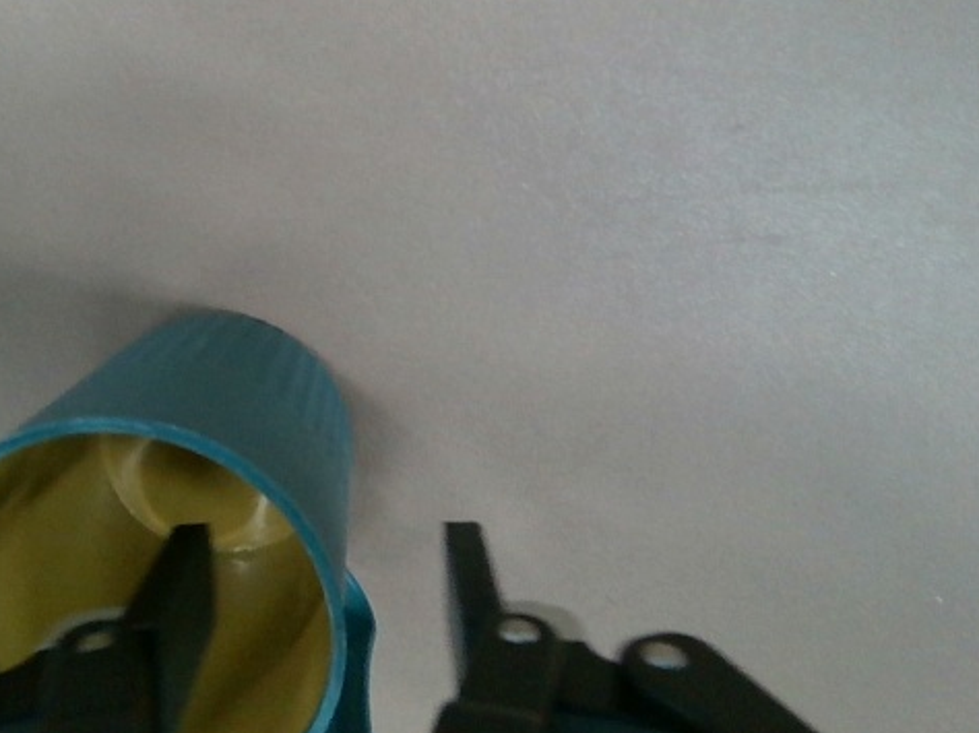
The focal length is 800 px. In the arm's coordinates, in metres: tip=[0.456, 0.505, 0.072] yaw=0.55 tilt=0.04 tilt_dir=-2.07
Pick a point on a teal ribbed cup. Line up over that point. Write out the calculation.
Teal ribbed cup: at (209, 416)
Going straight down, the gripper lands at: (326, 562)
Offset right in the picture ≈ -0.023 m
Offset up in the picture ≈ 0.032 m
Picture right, in the arm's axes = (cos(yaw), sin(yaw)) = (cos(0.55), sin(0.55)) = (0.853, 0.523)
Picture up, in the arm's axes = (-sin(yaw), cos(yaw)) = (-0.523, 0.853)
Move = offset right * picture right + offset up * picture up = -0.023 * (0.853, 0.523) + 0.032 * (-0.523, 0.853) = (-0.036, 0.015) m
Goal = tip + move = (0.456, 0.505) + (-0.036, 0.015) = (0.420, 0.520) m
Length of the move = sqrt((-0.036)^2 + 0.015^2) = 0.039 m
Lined up before moving (within 0.02 m)? 0.039 >= 0.02, so no
